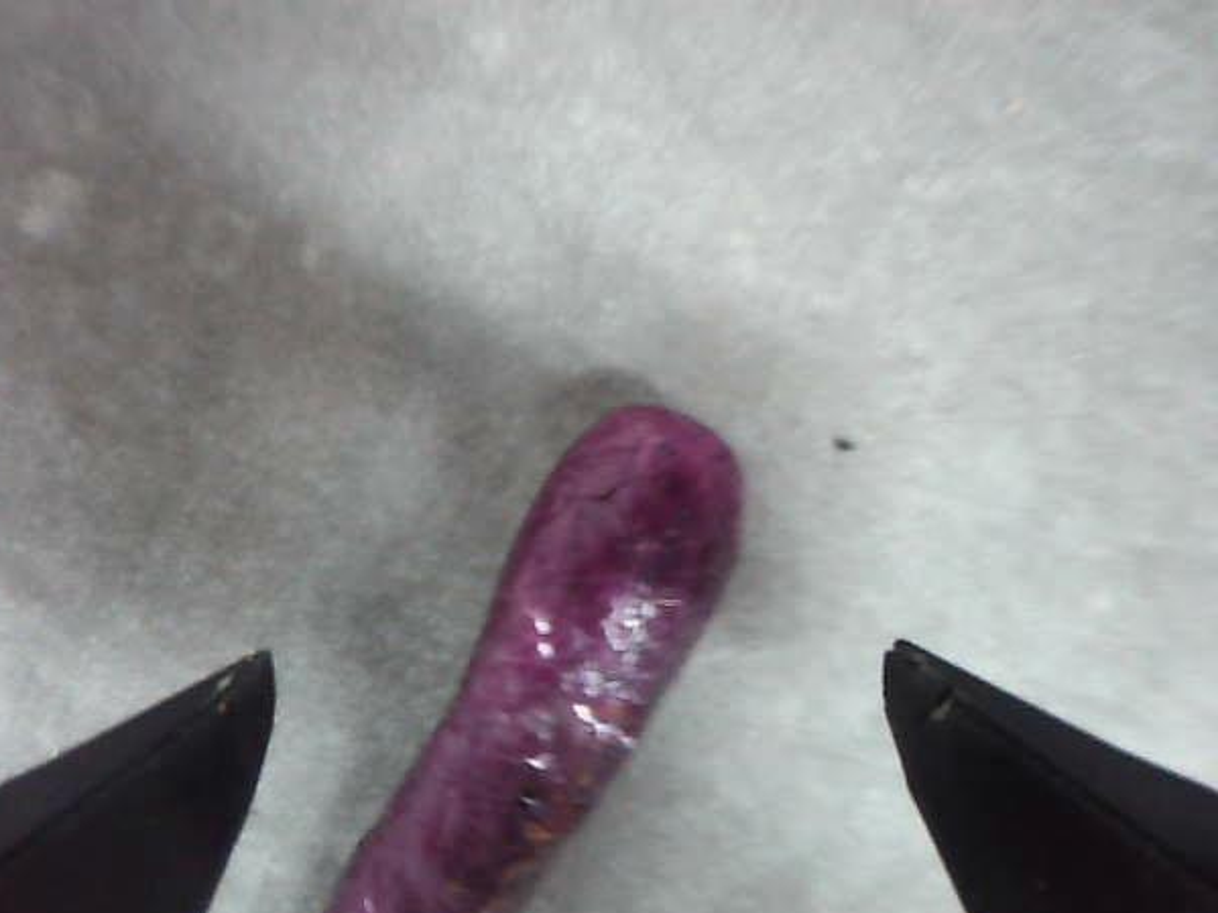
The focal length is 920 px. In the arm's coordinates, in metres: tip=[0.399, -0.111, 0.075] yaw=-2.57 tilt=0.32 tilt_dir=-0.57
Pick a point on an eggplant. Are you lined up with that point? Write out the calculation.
Eggplant: pixel (568, 694)
Going straight down, the gripper lands at: (604, 634)
Error right in the image ~ -0.006 m
Error up in the image ~ -0.010 m
Image right, in the arm's axes = (cos(yaw), sin(yaw)) = (cos(-2.57), sin(-2.57)) = (-0.841, -0.541)
Image up, in the arm's axes = (-sin(yaw), cos(yaw)) = (0.541, -0.841)
Move = error right * image right + error up * image up = -0.006 * (-0.841, -0.541) + (-0.010) * (0.541, -0.841) = (0.000, 0.012) m
New position = tip + move = (0.399, -0.111) + (0.000, 0.012) = (0.399, -0.099) m
Distance to move = sqrt(0.000**2 + 0.012**2) = 0.012 m
Lined up (within 0.02 m)? 0.012 < 0.02, so yes
